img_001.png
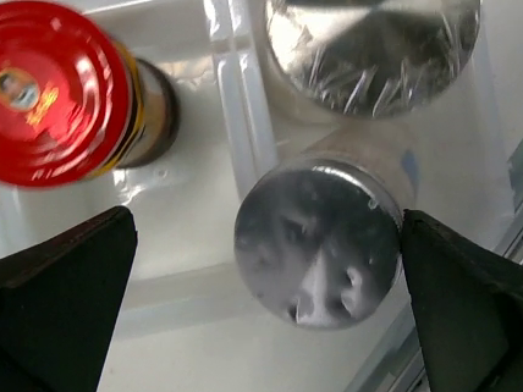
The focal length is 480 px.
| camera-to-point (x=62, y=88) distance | 16 centimeters. |
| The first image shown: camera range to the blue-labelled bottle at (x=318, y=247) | 14 centimeters. |
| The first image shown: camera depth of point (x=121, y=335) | 28 centimeters. |
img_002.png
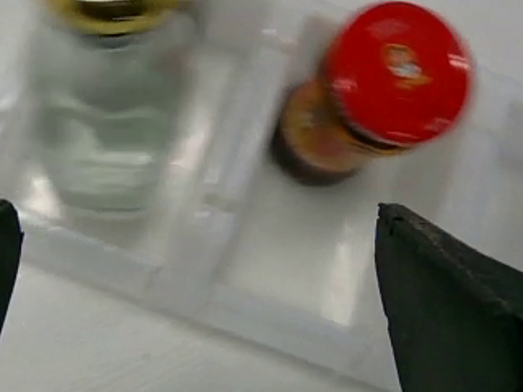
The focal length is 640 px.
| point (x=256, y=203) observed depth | 39 centimeters. |
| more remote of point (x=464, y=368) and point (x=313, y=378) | Point (x=313, y=378). |
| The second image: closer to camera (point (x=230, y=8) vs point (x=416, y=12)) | Point (x=416, y=12). |
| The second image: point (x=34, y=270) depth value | 36 centimeters. |
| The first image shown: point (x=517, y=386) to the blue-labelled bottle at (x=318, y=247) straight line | 7 centimeters. |
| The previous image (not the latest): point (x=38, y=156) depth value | 16 centimeters. |
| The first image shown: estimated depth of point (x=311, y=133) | 30 centimeters. |
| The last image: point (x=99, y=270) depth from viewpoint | 35 centimeters. |
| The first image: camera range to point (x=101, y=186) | 30 centimeters. |
